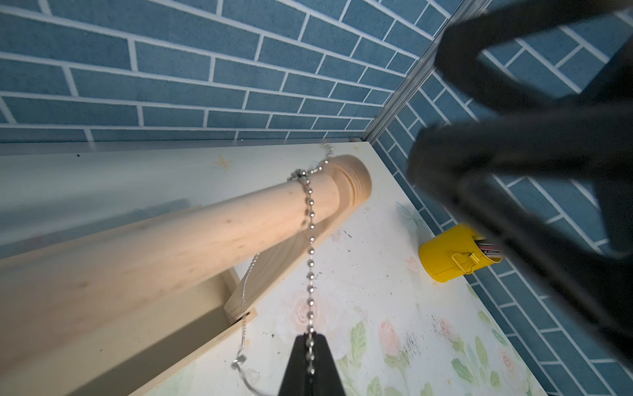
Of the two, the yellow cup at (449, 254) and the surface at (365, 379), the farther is the yellow cup at (449, 254).
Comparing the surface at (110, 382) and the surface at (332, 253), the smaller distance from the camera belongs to the surface at (110, 382).
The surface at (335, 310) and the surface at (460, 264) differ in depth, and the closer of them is the surface at (335, 310).
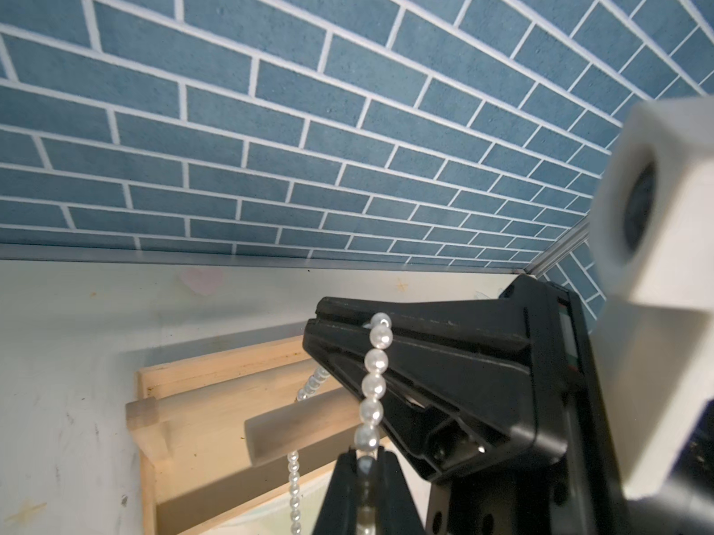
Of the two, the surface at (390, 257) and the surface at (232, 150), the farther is the surface at (390, 257).
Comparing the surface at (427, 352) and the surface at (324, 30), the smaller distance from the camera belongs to the surface at (427, 352).
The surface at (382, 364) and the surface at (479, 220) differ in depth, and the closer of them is the surface at (382, 364).
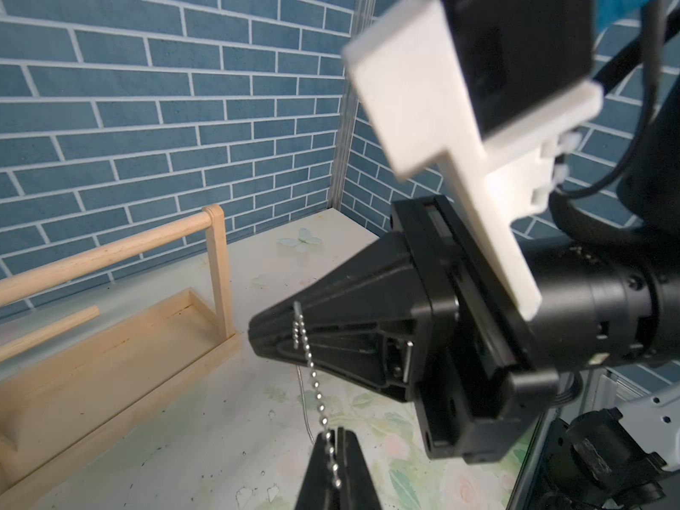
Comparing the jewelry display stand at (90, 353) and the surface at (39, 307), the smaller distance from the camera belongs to the jewelry display stand at (90, 353).
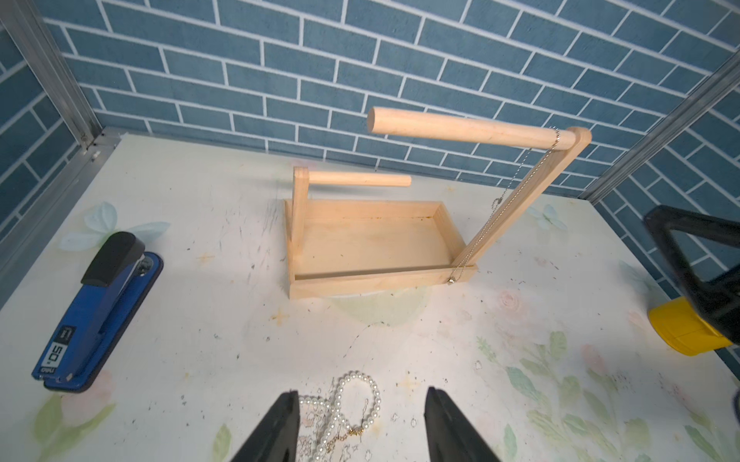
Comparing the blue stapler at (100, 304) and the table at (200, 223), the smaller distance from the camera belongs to the blue stapler.
